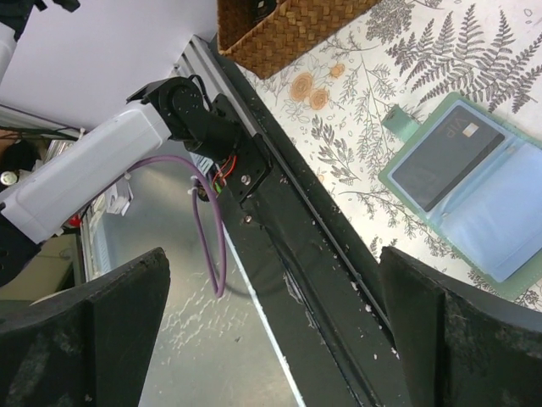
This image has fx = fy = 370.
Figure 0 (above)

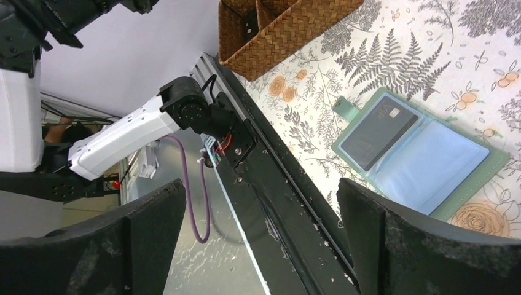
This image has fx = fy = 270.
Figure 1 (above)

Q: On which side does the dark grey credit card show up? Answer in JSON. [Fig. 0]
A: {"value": "right"}
